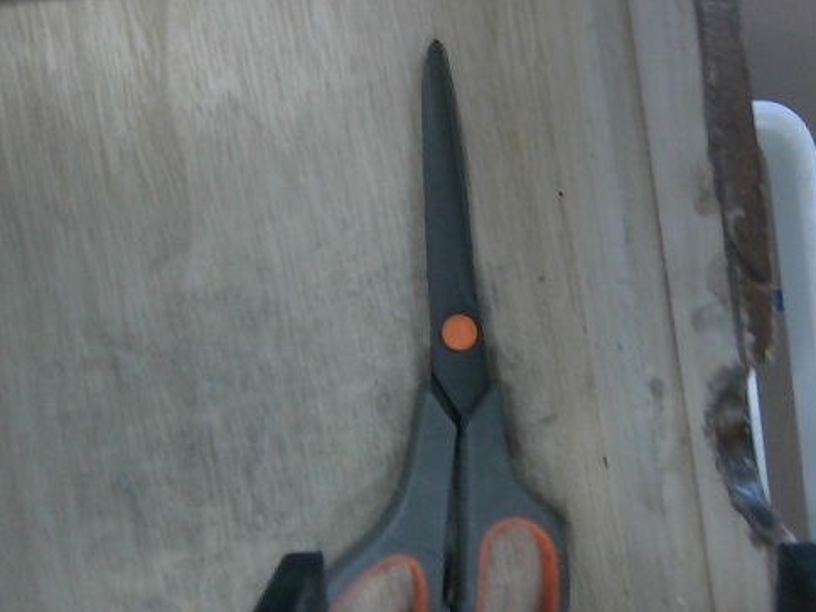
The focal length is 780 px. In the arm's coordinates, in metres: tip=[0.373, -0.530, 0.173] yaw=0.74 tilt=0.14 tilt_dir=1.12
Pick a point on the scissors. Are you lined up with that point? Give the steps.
Scissors: at (424, 594)
Spot straight below the gripper: (505, 478)
Gap right in the image ≈ -0.024 m
Gap up in the image ≈ -0.031 m
Image right, in the arm's axes = (cos(yaw), sin(yaw)) = (cos(0.74), sin(0.74)) = (0.738, 0.674)
Image up, in the arm's axes = (-sin(yaw), cos(yaw)) = (-0.674, 0.738)
Move = gap right × image right + gap up × image up = -0.024 × (0.738, 0.674) + (-0.031) × (-0.674, 0.738) = (0.003, -0.039) m
New position = tip + move = (0.373, -0.530) + (0.003, -0.039) = (0.376, -0.569) m
Length of the move = √(0.003² + (-0.039)²) = 0.039 m
Lined up (within 0.02 m)? 0.039 ≥ 0.02, so no
